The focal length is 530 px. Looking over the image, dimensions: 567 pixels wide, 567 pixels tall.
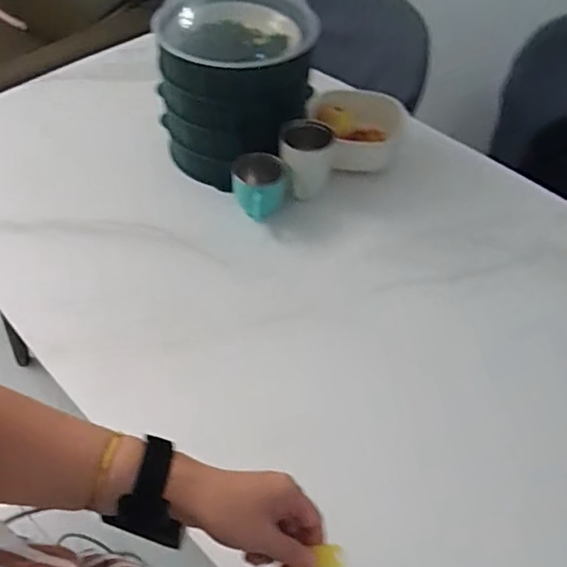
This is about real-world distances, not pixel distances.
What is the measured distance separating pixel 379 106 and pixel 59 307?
1.969 feet

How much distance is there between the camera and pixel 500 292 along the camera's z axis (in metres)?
0.770

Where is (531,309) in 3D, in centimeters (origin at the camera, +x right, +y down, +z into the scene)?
(33.8, 3.8, 75.9)

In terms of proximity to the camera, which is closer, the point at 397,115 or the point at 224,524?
the point at 224,524

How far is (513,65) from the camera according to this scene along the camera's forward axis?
121.9 cm

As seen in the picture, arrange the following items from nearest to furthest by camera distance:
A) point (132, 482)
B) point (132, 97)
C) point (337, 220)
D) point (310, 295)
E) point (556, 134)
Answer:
point (132, 482) < point (310, 295) < point (337, 220) < point (132, 97) < point (556, 134)

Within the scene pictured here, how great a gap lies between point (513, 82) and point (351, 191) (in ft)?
2.038

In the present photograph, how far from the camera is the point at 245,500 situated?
373 mm

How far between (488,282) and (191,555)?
2.579 feet

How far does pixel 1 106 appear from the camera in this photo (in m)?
0.969

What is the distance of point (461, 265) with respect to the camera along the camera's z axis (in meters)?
0.786

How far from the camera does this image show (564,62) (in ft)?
3.857

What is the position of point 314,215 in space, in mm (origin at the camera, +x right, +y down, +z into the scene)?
(47, -105, 844)

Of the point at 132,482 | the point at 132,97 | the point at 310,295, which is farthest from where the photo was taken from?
the point at 132,97

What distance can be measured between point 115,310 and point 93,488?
44.5cm

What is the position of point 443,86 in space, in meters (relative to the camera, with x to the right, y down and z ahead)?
(0.377, -0.467, 1.343)

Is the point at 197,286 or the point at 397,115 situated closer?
the point at 197,286

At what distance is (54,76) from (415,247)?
78.4 cm

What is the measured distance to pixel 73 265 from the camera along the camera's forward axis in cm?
79.2

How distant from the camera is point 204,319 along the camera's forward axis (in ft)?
2.433

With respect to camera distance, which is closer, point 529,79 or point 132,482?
point 132,482

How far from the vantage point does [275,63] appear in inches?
28.52

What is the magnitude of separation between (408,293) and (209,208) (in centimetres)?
33.3
